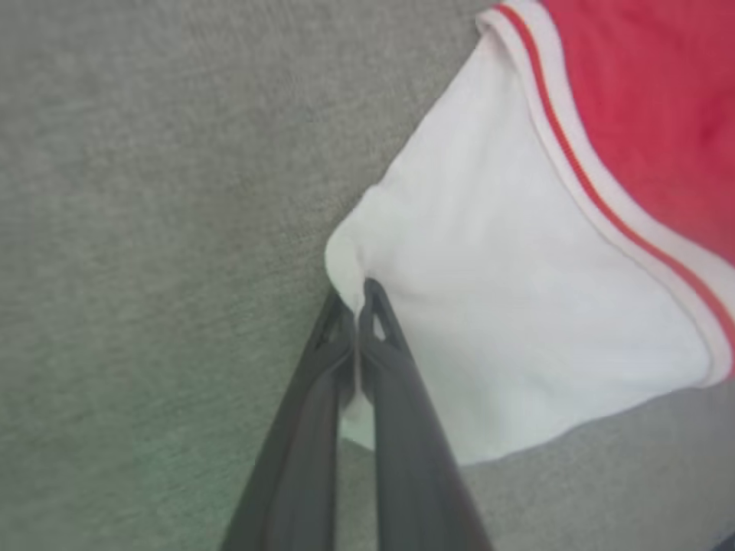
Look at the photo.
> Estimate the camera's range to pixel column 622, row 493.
14.0 cm
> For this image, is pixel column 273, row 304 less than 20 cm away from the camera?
yes
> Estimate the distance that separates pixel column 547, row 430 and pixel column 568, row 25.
12.6 cm
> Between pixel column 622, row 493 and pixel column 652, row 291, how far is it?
8.2 cm
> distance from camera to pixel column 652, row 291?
11.7 cm
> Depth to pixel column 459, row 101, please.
10.7 cm
